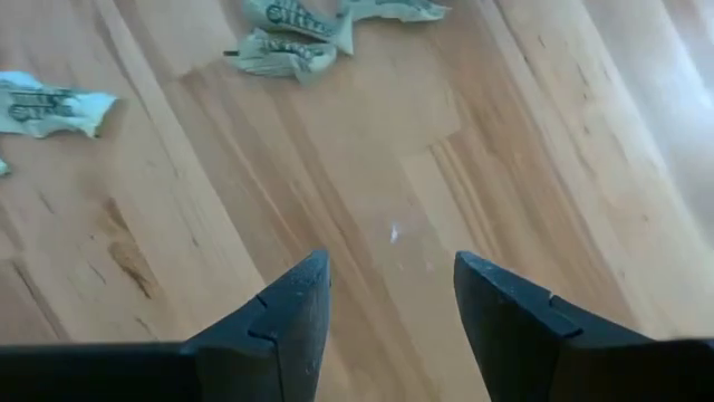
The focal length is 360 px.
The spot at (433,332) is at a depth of nineteen centimetres.
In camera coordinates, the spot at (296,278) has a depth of nine centimetres.
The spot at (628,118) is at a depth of twenty centimetres.
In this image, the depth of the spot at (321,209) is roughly eighteen centimetres.
